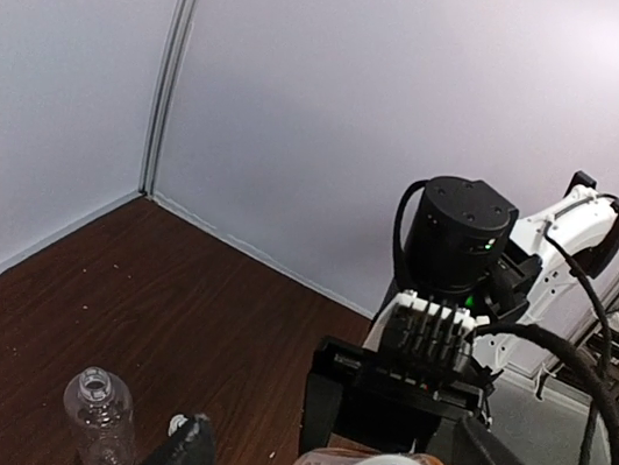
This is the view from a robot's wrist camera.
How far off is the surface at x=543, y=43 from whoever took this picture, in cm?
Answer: I'd say 51.3 cm.
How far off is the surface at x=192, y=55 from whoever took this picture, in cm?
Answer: I'd say 74.2 cm.
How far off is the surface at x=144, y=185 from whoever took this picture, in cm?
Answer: I'd say 88.9 cm.
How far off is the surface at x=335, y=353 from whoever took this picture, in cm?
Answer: I'd say 21.1 cm.
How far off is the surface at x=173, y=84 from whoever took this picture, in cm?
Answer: I'd say 77.7 cm.
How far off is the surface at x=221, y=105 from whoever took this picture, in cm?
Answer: I'd say 76.4 cm.
